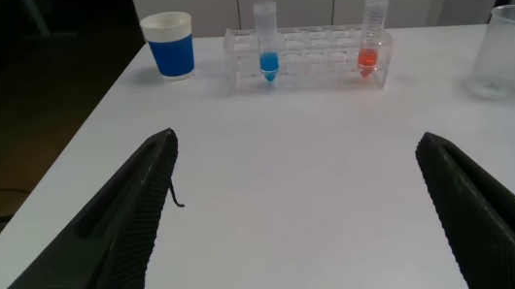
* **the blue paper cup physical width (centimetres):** 6.3
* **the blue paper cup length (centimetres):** 10.6
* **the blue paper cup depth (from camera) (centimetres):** 45.5
